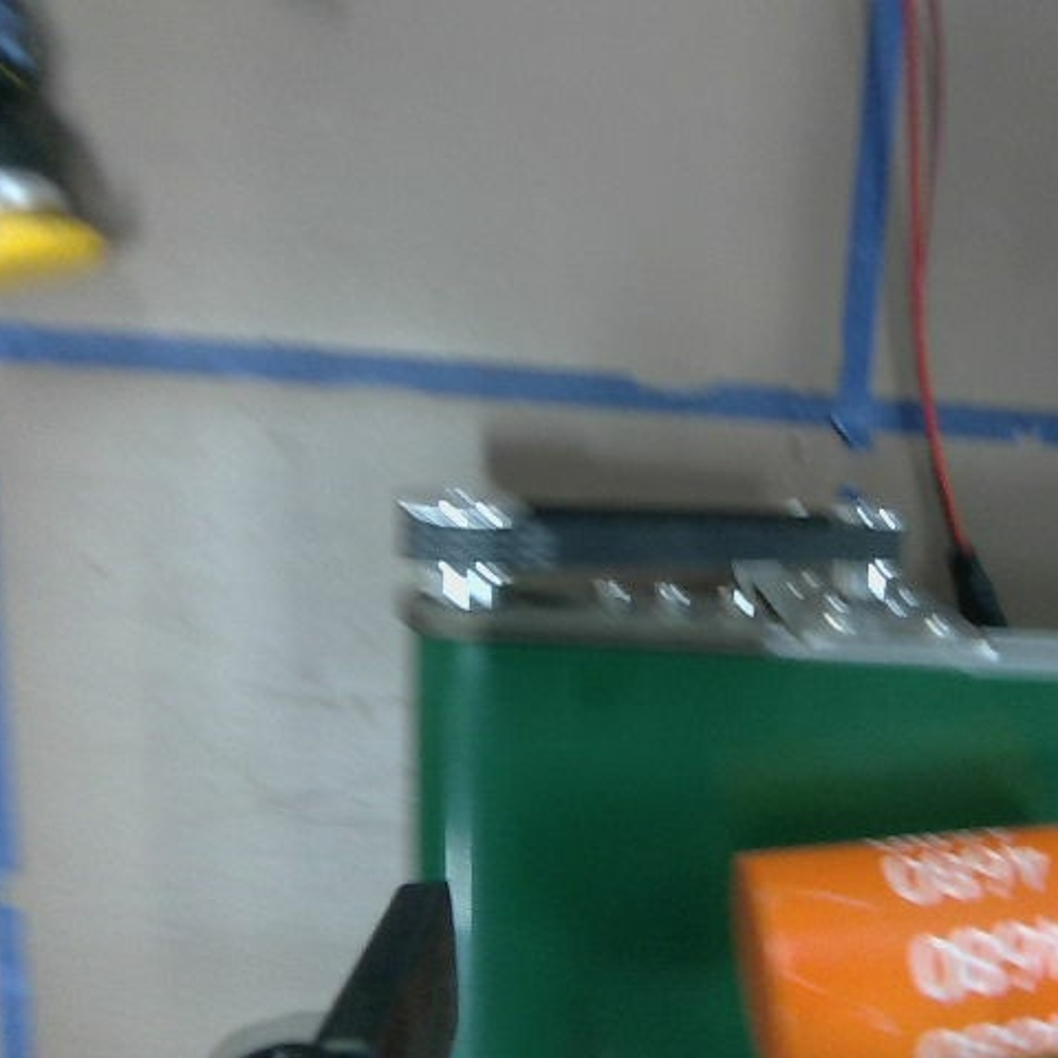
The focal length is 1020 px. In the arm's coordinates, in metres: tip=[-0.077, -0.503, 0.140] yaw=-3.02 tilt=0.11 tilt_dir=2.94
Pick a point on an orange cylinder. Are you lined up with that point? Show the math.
Orange cylinder: pixel (929, 946)
Where the gripper would land: (701, 739)
Error right in the image ≈ 0.044 m
Error up in the image ≈ -0.037 m
Image right, in the arm's axes = (cos(yaw), sin(yaw)) = (cos(-3.02), sin(-3.02)) = (-0.993, -0.121)
Image up, in the arm's axes = (-sin(yaw), cos(yaw)) = (0.121, -0.993)
Move = error right × image right + error up × image up = 0.044 × (-0.993, -0.121) + (-0.037) × (0.121, -0.993) = (-0.048, 0.031) m
Goal = tip + move = (-0.077, -0.503) + (-0.048, 0.031) = (-0.125, -0.472) m
Length of the move = √((-0.048)² + 0.031²) = 0.057 m
Lined up (within 0.02 m)? 0.057 ≥ 0.02, so no
